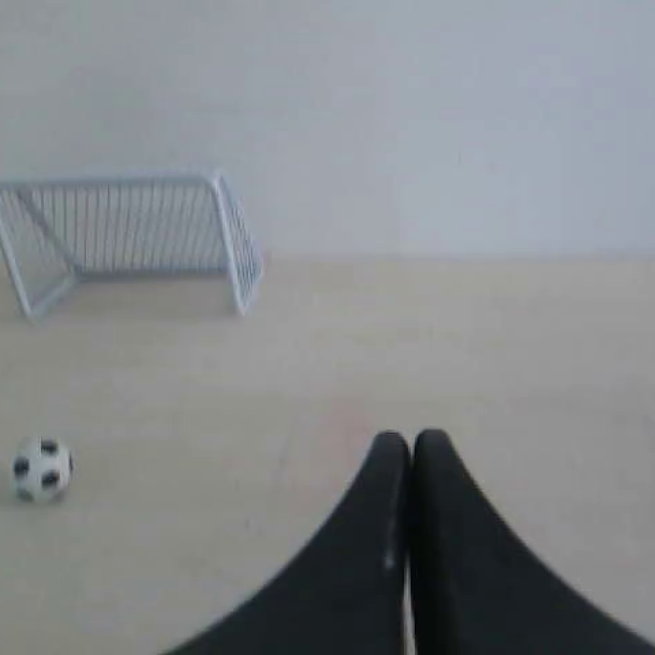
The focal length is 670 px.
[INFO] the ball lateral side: Left
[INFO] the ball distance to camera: 0.408 m
